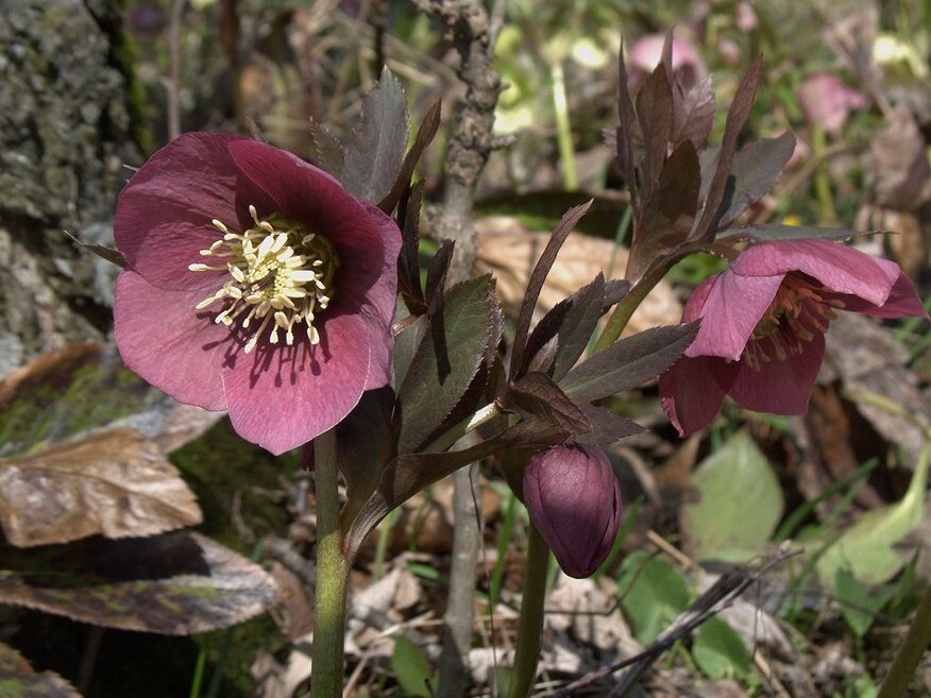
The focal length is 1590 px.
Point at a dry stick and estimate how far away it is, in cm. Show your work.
Position in the image: (680, 626)
Edge pixels: (548, 696), (799, 551)
Apparent size = sqrt((799 - 548)^2 + (696 - 551)^2) = 290 px
True size: about 6.9 cm
Depth = focal length * true size / apparent size = 1590 * 6.9 / 290 = 37.8 cm
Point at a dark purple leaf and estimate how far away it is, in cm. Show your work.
Position in the image: (728, 151)
Edge pixels: (700, 238), (758, 57)
Apparent size = sqrt((758 - 700)^2 + (238 - 57)^2) = 190 px
True size: about 3.7 cm
Depth = focal length * true size / apparent size = 1590 * 3.7 / 190 = 31.0 cm
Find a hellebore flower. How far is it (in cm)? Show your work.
Position in the image: (254, 286)
Edge pixels: (155, 155), (346, 413)
Apparent size = sqrt((346 - 155)^2 + (413 - 155)^2) = 321 px
True size: about 6.1 cm
Depth = focal length * true size / apparent size = 1590 * 6.1 / 321 = 30.2 cm
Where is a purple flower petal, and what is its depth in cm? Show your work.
Position in the image: (822, 266)
Edge pixels: (743, 253), (896, 278)
Apparent size = sqrt((896 - 743)^2 + (278 - 253)^2) = 155 px
True size: about 2.9 cm
Depth = focal length * true size / apparent size = 1590 * 2.9 / 155 = 29.7 cm
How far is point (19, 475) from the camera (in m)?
0.385
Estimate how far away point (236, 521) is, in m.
0.466
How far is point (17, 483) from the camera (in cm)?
38.2
